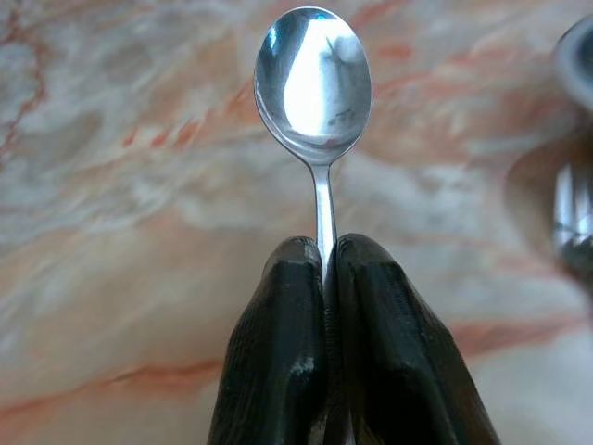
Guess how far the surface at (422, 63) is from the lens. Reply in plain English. Seen from the camera, the surface at (422, 63) lies at a depth of 0.25 m.
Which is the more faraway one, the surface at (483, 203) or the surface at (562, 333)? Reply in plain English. In terms of distance to the camera, between the surface at (483, 203) and the surface at (562, 333) the larger belongs to the surface at (483, 203).
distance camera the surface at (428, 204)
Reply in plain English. The surface at (428, 204) sits 0.17 m from the camera.
